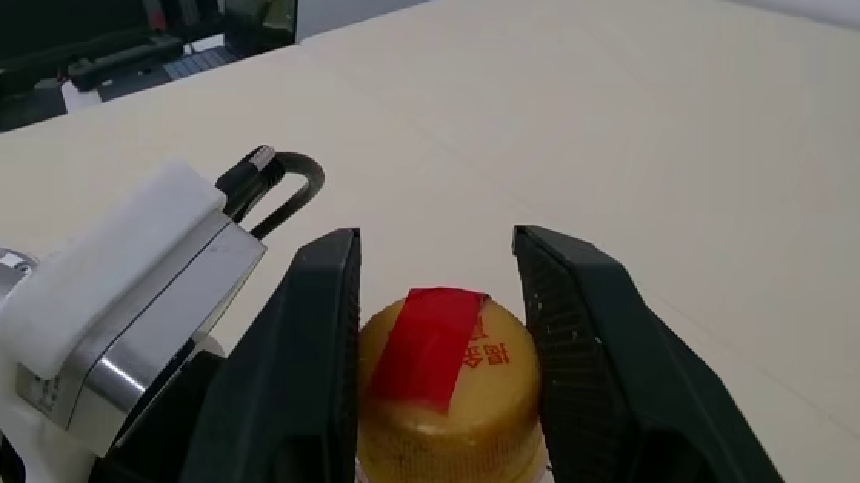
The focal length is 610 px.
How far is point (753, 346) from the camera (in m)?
0.269
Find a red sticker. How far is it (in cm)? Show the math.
Position in the image: (420, 362)
Endpoints: (391, 332), (463, 358)
Span in the image = sqrt((463 - 391)**2 + (358 - 332)**2) = 77 px
True span ~ 1.1 cm
Depth = focal length * true span / span in the image = 610 * 1.1 / 77 = 8.7 cm
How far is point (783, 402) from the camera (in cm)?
24.5
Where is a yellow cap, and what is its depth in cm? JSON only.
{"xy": [462, 465], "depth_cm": 7.6}
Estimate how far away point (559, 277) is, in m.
0.080
